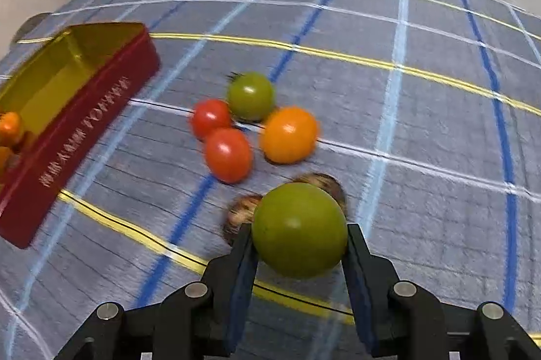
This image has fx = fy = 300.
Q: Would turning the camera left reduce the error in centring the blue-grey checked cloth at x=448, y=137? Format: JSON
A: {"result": "no"}
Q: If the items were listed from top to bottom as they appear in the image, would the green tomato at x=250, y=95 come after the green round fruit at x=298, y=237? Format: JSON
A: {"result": "no"}
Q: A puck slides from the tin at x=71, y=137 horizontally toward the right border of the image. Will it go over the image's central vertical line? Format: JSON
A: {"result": "yes"}
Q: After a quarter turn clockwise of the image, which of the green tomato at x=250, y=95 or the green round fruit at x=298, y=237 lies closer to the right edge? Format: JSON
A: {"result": "the green tomato"}
